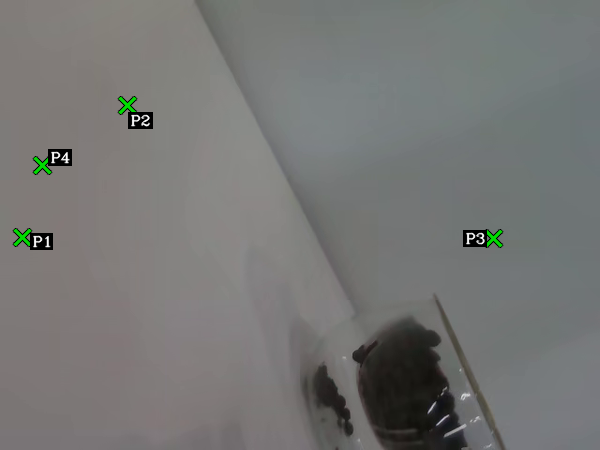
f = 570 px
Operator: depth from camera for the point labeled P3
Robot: 557 mm
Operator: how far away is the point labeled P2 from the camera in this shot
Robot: 214 mm
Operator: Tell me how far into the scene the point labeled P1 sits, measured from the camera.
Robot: 124 mm
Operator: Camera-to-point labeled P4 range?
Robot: 143 mm
